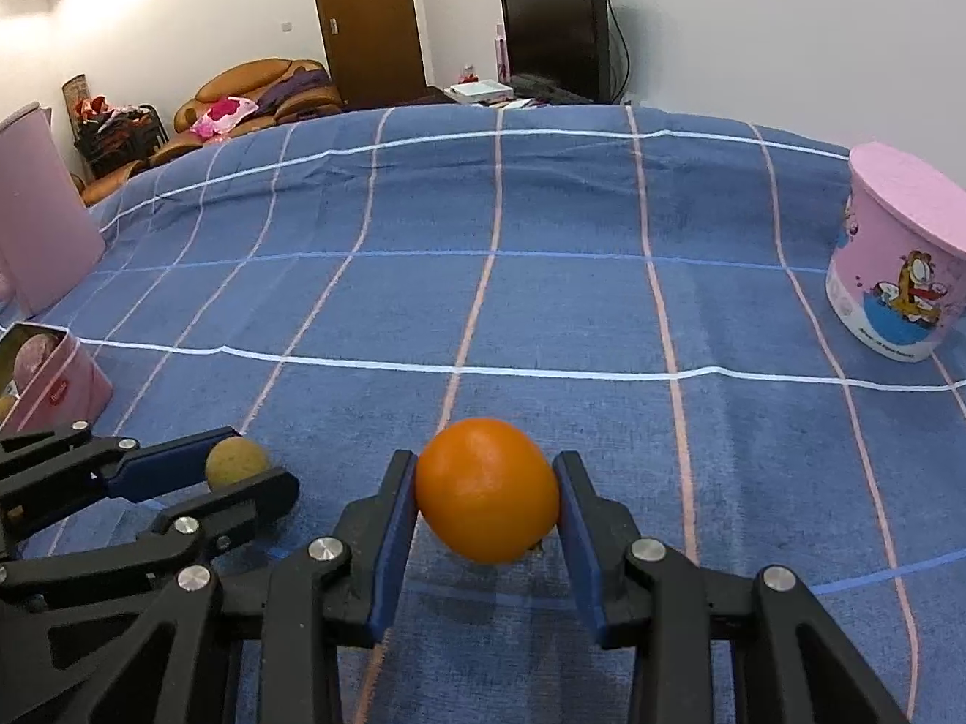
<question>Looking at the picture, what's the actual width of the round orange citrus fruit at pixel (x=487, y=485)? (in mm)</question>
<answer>33 millimetres</answer>
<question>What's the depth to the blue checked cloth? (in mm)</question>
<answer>251 millimetres</answer>
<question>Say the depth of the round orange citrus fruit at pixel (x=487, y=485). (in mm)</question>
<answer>100 millimetres</answer>
